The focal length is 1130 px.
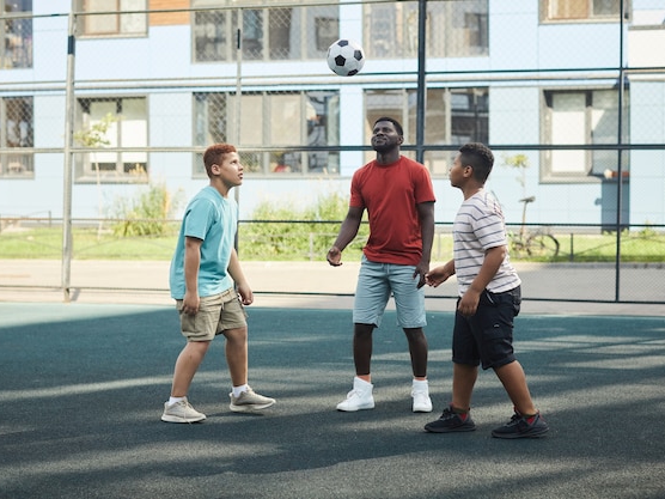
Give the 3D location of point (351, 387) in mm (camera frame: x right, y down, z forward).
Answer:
(130, 965, 7908)

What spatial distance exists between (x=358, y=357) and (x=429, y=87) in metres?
17.6

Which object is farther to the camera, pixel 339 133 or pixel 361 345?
pixel 339 133

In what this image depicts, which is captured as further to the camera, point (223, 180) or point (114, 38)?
point (114, 38)

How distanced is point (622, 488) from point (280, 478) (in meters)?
1.59

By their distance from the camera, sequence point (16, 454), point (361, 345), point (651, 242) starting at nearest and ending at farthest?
point (16, 454) < point (361, 345) < point (651, 242)

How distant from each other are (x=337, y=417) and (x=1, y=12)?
24.0 metres

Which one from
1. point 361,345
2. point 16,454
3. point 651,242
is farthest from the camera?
point 651,242

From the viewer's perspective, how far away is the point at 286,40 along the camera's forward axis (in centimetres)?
2576

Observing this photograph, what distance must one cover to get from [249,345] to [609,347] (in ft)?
10.4

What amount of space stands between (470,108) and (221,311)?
1797 centimetres

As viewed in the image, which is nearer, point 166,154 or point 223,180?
point 223,180

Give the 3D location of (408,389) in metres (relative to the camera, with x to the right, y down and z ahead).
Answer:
(0.52, 0.97, 7.79)

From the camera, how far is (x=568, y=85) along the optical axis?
23.6 metres

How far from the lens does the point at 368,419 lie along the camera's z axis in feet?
22.3

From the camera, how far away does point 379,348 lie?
986 cm

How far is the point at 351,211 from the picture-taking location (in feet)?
23.9

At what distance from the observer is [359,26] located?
82.1ft

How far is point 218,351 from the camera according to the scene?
9.77 m

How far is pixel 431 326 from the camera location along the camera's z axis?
1150 cm

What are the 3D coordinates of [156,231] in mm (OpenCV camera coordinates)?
(-3499, -356, 22308)

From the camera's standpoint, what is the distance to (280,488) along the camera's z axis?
5.18 meters

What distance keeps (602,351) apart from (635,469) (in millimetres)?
4240
